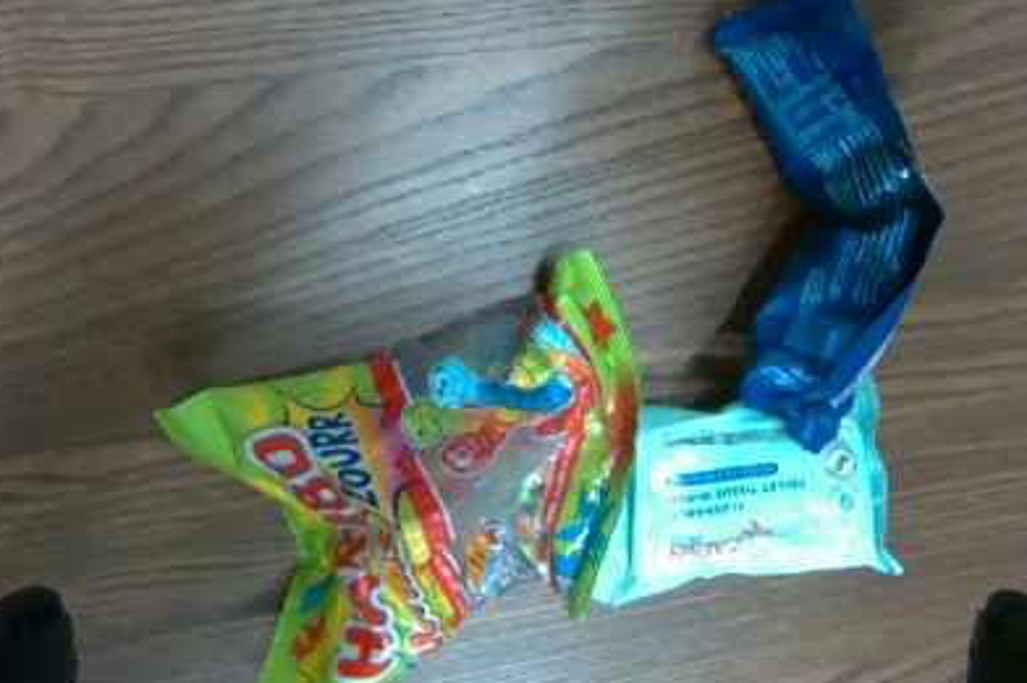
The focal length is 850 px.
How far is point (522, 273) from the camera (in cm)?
33.6
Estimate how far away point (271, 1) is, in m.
0.30
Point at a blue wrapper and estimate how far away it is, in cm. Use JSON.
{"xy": [800, 51], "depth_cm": 31.6}
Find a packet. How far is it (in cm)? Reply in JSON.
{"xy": [747, 506], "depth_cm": 33.2}
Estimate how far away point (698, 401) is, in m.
0.36
